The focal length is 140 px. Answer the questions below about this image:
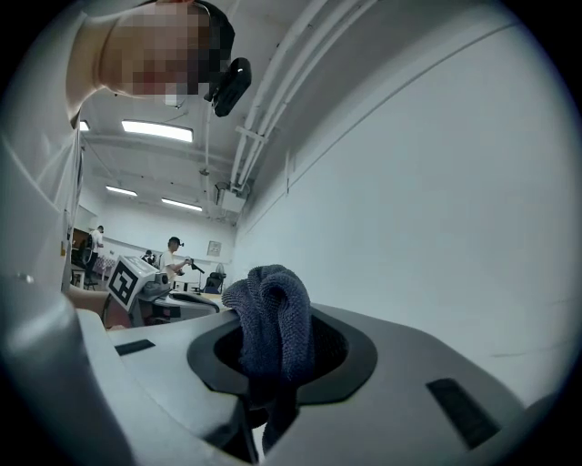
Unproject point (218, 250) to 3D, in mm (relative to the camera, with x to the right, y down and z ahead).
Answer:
(-2441, 668, 4443)

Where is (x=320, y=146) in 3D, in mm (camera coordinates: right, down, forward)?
(245, -667, 961)

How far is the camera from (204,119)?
5.556ft

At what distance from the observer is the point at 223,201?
2.953m

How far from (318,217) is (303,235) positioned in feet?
0.605

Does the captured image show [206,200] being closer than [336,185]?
No

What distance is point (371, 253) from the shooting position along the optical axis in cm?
48.9

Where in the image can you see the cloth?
[270, 329]

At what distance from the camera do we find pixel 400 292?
1.156 feet

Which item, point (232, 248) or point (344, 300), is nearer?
point (344, 300)

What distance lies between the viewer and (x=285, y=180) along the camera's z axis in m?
1.455

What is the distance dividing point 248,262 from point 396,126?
2.360 metres

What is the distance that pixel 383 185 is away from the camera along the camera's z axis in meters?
0.485

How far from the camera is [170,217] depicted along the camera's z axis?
3732 millimetres

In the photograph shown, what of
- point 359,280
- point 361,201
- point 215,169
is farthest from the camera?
point 215,169

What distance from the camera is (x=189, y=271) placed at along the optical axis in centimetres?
365.3

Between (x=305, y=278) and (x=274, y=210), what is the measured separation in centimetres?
96.7

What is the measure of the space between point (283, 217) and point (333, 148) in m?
0.755
